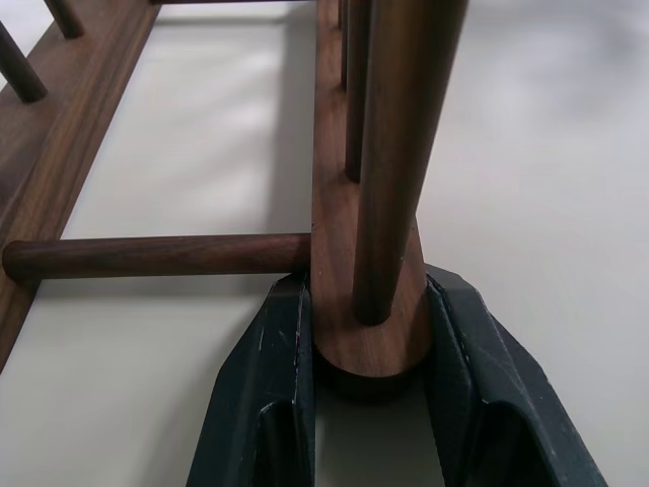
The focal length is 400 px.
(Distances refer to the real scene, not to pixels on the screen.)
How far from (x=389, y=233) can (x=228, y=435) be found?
0.04 m

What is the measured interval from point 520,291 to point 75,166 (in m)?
0.14

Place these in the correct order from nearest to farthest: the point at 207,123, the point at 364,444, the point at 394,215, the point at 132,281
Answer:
the point at 394,215, the point at 364,444, the point at 132,281, the point at 207,123

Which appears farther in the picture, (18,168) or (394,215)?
(18,168)

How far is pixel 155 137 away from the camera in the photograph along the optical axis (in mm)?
147

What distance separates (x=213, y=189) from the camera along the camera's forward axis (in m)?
0.13

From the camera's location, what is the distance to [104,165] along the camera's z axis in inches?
5.45

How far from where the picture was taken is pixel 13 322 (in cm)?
9.7

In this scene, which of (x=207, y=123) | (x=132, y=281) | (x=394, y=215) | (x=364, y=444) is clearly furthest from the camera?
(x=207, y=123)

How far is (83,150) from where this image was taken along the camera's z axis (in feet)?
0.44

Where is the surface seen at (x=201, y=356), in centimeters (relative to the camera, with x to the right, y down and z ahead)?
(-3.0, 2.7, 9.6)

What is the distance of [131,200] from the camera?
5.04 inches

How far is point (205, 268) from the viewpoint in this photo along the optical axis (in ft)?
0.30

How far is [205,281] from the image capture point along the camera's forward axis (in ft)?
0.35

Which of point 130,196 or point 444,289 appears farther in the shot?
point 130,196

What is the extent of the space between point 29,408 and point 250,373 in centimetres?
6.4

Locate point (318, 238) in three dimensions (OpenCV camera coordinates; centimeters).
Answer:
(-0.1, -0.1, 9.1)

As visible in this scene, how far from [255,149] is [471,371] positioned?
0.10 meters

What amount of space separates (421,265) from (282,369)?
0.04 m

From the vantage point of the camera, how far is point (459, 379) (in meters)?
0.06

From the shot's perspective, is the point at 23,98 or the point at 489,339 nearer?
the point at 489,339

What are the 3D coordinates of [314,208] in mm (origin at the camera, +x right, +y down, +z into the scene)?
(-2, -9, 97)

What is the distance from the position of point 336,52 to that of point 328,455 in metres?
0.12
